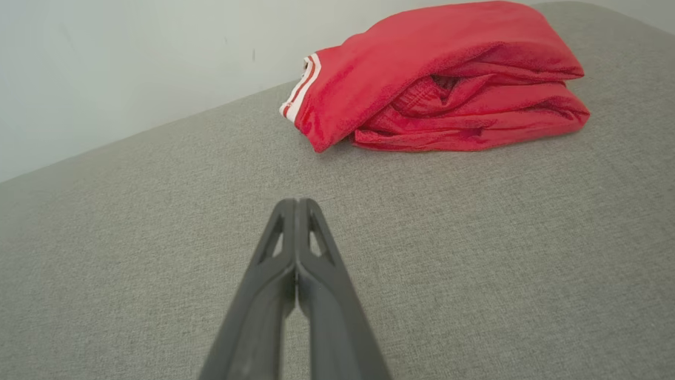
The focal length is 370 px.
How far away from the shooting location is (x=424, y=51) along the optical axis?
26.0cm

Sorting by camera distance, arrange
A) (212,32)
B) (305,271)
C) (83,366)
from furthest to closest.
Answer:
(212,32) → (83,366) → (305,271)

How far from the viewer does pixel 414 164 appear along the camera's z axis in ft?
0.868

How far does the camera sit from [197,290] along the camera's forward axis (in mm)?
235

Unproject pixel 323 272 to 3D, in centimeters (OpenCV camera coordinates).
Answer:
(-0.3, 1.8, 8.1)

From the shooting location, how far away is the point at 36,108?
1.878 feet

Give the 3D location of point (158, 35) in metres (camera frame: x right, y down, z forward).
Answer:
(-0.274, -0.235, 0.525)

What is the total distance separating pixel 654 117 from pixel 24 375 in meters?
0.457

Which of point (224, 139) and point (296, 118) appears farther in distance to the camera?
point (224, 139)

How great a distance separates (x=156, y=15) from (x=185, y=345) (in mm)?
491

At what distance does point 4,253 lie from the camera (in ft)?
1.048

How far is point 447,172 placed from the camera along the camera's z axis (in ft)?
0.832

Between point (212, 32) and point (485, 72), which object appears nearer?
point (485, 72)

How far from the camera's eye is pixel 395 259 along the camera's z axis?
8.66 inches

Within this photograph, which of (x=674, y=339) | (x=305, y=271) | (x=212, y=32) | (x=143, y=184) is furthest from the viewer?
(x=212, y=32)

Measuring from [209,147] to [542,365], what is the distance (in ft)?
1.023

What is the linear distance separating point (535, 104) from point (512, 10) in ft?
0.320

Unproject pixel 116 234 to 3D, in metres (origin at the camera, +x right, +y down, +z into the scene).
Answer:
(-0.184, 0.038, 0.291)

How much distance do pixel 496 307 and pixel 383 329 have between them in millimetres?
57

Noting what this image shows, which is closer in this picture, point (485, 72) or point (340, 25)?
point (485, 72)

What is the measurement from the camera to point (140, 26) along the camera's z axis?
0.513 metres

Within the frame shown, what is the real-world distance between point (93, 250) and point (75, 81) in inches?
16.47

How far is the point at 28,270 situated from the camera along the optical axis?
29.1 centimetres
